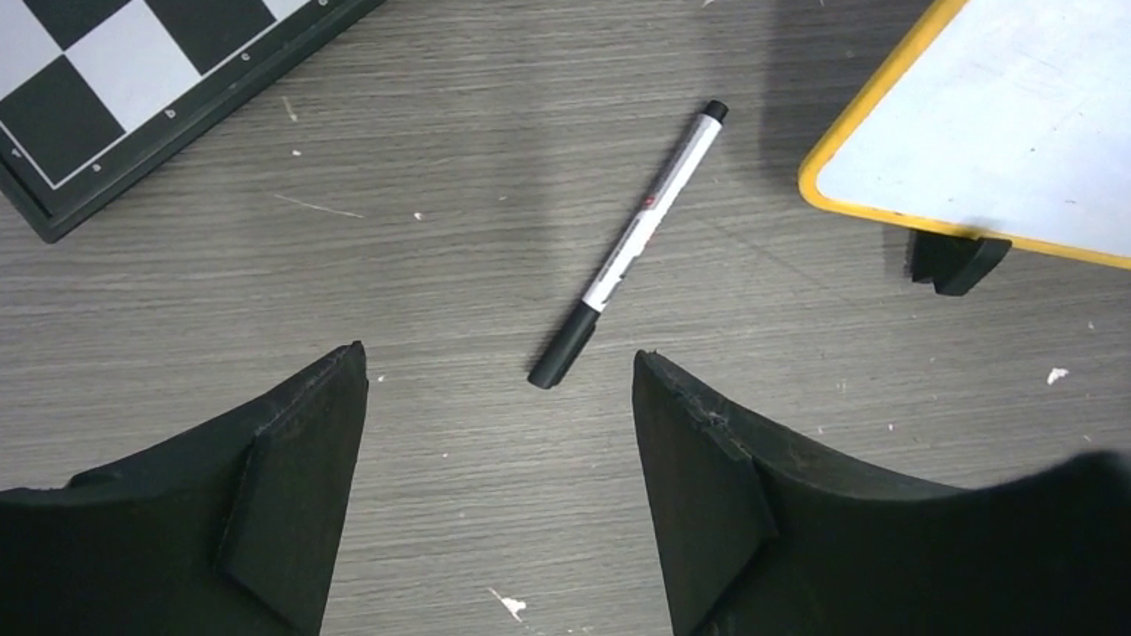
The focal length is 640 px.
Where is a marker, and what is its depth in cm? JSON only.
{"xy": [570, 338], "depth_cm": 27.2}
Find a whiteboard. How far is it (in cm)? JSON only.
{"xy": [986, 150], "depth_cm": 22.1}
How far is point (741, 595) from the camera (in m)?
0.082
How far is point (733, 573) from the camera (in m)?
0.084
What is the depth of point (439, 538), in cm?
29.3
